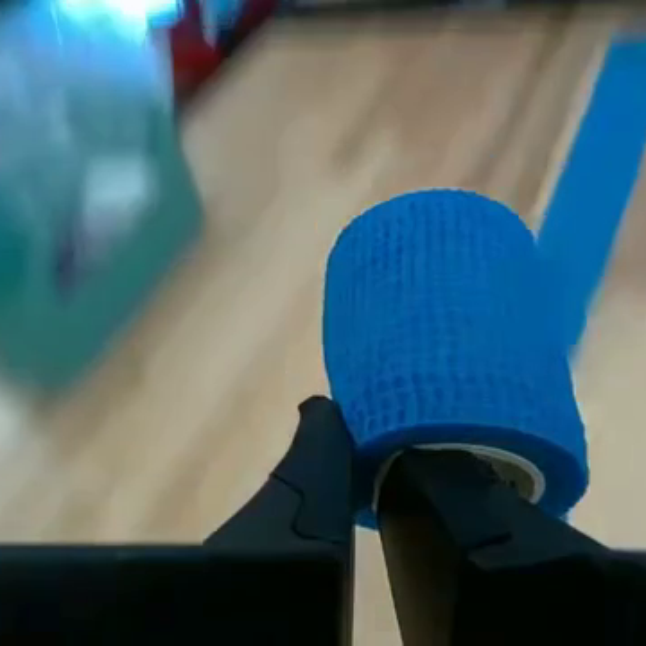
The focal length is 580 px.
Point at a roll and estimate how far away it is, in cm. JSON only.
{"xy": [445, 349], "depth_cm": 9.2}
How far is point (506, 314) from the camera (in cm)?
9.8
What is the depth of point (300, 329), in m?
0.44
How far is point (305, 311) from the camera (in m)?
0.45
